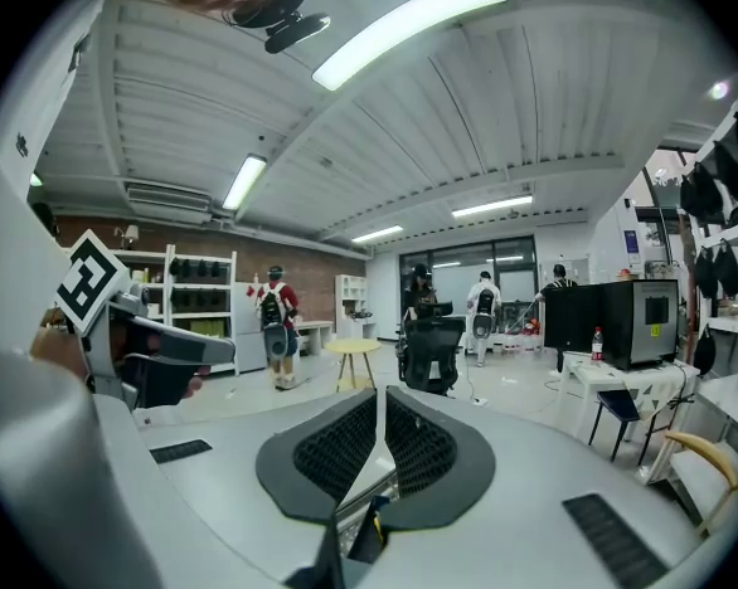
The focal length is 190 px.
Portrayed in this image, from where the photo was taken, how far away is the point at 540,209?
269.7 centimetres

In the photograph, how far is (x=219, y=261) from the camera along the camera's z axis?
2.514 metres

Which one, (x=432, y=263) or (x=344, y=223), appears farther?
(x=432, y=263)

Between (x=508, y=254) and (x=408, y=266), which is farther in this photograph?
(x=408, y=266)

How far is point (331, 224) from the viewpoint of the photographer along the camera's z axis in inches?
155.88

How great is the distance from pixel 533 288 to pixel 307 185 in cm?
462.0

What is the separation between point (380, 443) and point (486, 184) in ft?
10.351

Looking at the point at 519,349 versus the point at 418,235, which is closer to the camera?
the point at 519,349

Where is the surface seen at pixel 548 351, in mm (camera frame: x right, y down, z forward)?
(3217, 1039, 2536)

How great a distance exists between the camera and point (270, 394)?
212.9 centimetres

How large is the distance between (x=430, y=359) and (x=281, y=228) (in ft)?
13.177

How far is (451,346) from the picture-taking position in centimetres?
150.1

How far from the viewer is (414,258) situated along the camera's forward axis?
511.4 centimetres

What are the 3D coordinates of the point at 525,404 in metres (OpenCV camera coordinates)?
(1.640, 1.171, 1.469)

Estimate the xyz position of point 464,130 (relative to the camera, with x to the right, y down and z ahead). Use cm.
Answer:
(95.2, -169.7, 145.6)

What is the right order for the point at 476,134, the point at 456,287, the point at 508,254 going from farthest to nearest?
the point at 456,287, the point at 508,254, the point at 476,134

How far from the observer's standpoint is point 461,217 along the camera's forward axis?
3.551 meters

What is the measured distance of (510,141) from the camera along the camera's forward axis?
1433 millimetres

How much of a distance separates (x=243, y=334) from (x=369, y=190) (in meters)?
3.047

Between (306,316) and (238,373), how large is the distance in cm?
193.8

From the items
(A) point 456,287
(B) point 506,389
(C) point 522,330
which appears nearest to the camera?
(B) point 506,389

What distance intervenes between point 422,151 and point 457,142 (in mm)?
414

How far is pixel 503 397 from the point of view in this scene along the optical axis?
173.1 cm
